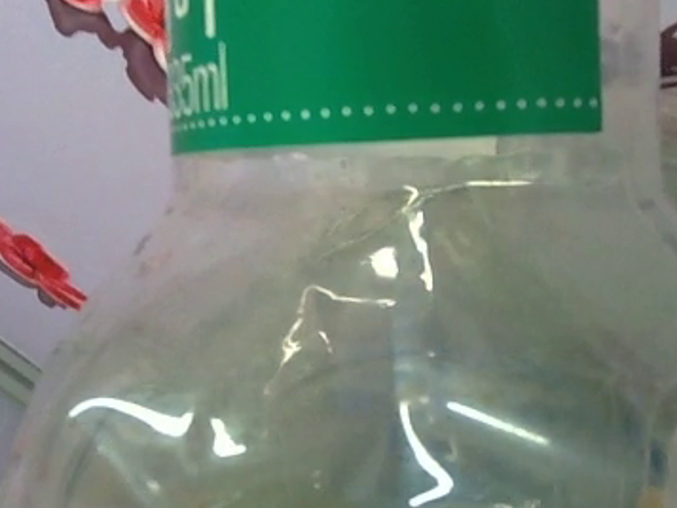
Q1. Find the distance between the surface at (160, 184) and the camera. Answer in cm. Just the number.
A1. 39.3

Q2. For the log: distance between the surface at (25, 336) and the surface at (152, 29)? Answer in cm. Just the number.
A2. 45.8

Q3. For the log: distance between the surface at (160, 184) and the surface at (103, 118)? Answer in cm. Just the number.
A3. 4.5

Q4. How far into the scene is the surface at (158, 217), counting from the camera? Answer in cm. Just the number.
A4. 41.9

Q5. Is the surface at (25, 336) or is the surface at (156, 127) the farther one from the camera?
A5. surface at (25, 336)

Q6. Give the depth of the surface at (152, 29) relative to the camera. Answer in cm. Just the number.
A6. 30.4

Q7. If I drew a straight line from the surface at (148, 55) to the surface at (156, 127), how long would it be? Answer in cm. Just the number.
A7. 4.5

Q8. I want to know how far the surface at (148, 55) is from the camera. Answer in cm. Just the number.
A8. 31.8

